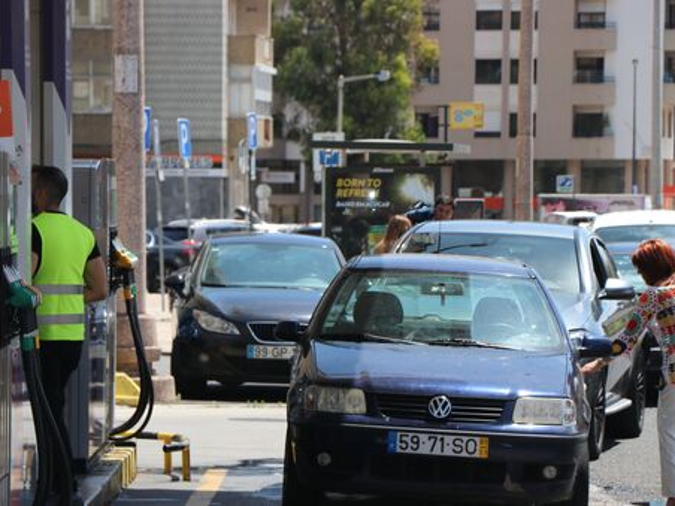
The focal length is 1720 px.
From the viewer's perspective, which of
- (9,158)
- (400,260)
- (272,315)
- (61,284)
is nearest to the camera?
(9,158)

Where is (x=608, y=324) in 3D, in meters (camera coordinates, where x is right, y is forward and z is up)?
(2.13, 13.50, -0.56)

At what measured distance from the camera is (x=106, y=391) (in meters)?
10.2

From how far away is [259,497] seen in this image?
33.7 ft

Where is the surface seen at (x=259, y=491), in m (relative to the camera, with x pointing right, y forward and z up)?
(-0.48, 10.50, -1.46)

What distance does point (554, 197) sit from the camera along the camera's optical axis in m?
56.7

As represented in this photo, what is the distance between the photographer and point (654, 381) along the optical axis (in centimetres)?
1800

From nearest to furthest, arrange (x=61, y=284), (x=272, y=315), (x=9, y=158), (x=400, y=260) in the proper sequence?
1. (x=9, y=158)
2. (x=61, y=284)
3. (x=400, y=260)
4. (x=272, y=315)

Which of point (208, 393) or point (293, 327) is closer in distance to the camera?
point (293, 327)

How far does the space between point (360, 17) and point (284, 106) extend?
5.85 m

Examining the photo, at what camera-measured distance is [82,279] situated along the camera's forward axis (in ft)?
29.6

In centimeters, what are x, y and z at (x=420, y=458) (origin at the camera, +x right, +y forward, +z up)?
(43, 890, -107)

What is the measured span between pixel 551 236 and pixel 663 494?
4.52 meters

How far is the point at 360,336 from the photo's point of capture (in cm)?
996

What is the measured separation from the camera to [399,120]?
240ft

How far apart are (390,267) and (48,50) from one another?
250cm

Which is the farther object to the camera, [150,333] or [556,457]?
[150,333]

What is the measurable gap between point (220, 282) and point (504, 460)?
870cm

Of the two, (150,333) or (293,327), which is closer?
(293,327)

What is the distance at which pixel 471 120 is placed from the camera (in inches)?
2465

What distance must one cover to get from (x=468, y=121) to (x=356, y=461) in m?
54.0

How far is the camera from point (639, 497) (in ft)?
35.9

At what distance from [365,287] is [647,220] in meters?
16.5
